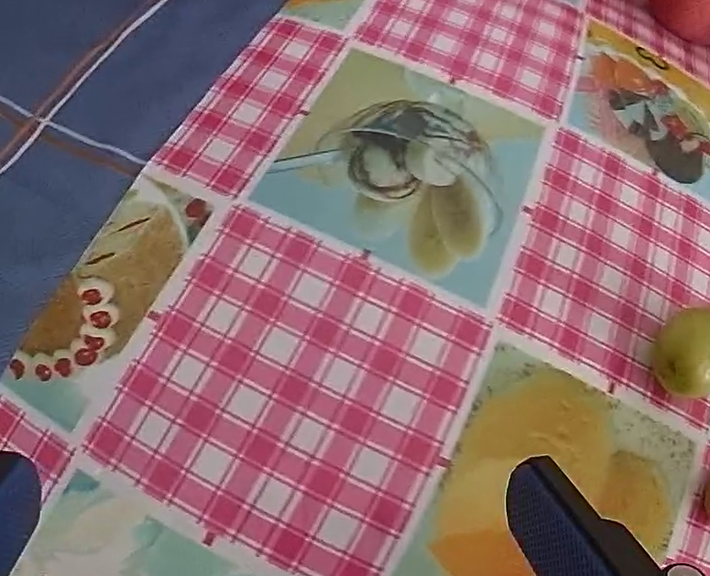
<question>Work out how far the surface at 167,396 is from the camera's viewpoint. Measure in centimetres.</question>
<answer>20.4cm</answer>
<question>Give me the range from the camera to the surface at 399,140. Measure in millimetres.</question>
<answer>267mm</answer>
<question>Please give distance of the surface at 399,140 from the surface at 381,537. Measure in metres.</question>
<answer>0.178m</answer>
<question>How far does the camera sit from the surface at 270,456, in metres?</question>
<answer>0.199m</answer>
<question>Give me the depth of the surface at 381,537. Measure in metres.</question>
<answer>0.191m</answer>
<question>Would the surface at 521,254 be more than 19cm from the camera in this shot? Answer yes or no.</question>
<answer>yes</answer>
